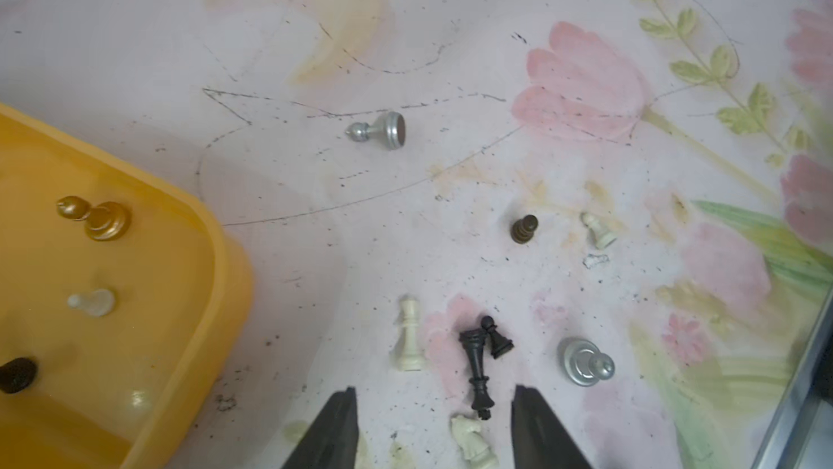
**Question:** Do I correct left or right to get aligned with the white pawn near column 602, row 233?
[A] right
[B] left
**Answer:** [A]

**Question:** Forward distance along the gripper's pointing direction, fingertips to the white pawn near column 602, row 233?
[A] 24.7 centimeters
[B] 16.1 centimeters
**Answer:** [B]

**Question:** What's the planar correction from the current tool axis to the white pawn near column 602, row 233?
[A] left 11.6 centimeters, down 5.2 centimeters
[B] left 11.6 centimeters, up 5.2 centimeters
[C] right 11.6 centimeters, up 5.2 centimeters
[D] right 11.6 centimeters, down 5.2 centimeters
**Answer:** [D]

